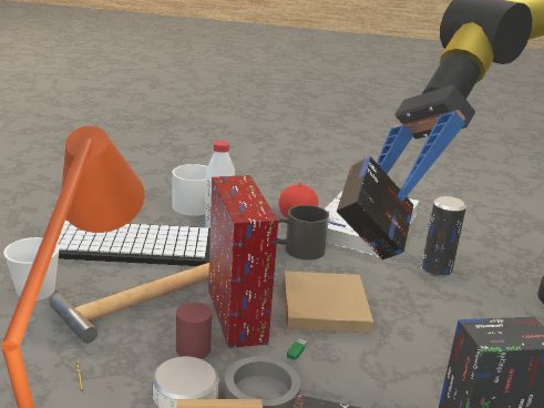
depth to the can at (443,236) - 116.0 cm
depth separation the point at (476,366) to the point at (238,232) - 15.4 cm
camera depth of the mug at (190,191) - 132.8 cm
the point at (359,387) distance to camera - 90.6 cm
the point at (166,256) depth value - 116.2 cm
